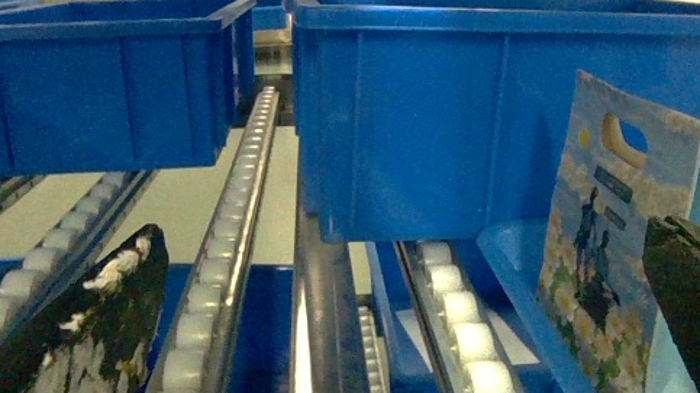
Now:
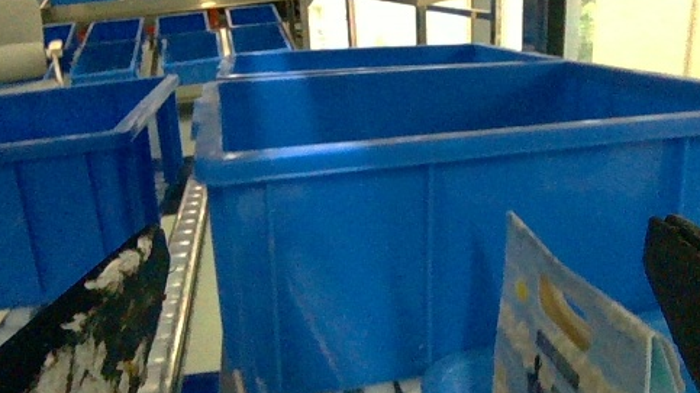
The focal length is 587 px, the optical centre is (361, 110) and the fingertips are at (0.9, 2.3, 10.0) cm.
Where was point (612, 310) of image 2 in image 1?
[671, 116]
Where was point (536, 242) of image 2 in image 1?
[604, 85]
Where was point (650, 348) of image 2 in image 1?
out of view
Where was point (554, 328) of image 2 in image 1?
[613, 158]
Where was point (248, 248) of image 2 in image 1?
[336, 94]
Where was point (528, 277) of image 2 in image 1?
[591, 123]
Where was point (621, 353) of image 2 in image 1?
[674, 152]
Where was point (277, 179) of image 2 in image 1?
[368, 29]
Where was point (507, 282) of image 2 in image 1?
[571, 135]
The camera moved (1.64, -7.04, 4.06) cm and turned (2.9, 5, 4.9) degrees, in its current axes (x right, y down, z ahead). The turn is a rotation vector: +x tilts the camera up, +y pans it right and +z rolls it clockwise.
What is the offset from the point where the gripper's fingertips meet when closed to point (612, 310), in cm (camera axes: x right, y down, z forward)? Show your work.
In image 1: (671, 116)
Lens distortion: small
With the camera's turn undone = (671, 116) rotated by (-2.9, -5, -4.9) degrees = (609, 122)
Shift in y = 122 − 310 = -188 px
Pixels from centre = 122 − 110 = 12 px
Depth = (focal length × move down − pixels from centre × move ahead) / shift = (587 × (-7.04) − 12 × 4.06) / (-188) = (-4132.48 − 48.72) / (-188) = -4181.2 / (-188) = 22.2 cm
Right of the camera = (x − centre x) × depth / focal length = (612 − 361) × 22.2 / 587 = 9.5 cm
Down from the camera = (y − centre y) × depth / focal length = (310 − 110) × 22.2 / 587 = 7.6 cm
Offset = (right, down, depth) − fingertips = (9.5, 7.6, 22.2) − (0.9, 2.3, 10.0) = (8.6, 5.3, 12.2) cm
If I closed now, would that point be between the fingertips? no
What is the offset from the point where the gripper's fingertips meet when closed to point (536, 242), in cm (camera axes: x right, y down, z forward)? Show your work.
In image 1: (604, 85)
Lens distortion: small
With the camera's turn undone = (604, 85) rotated by (-2.9, -5, -4.9) degrees = (544, 97)
Shift in y = 97 − 242 = -145 px
Pixels from centre = 97 − 110 = -13 px
Depth = (focal length × move down − pixels from centre × move ahead) / shift = (587 × (-7.04) − (-13) × 4.06) / (-145) = (-4132.48 − (-52.78)) / (-145) = -4079.7 / (-145) = 28.1 cm
Right of the camera = (x − centre x) × depth / focal length = (536 − 361) × 28.1 / 587 = 8.4 cm
Down from the camera = (y − centre y) × depth / focal length = (242 − 110) × 28.1 / 587 = 6.3 cm
Offset = (right, down, depth) − fingertips = (8.4, 6.3, 28.1) − (0.9, 2.3, 10.0) = (7.5, 4.0, 18.1) cm
If I closed now, would that point be between the fingertips? no
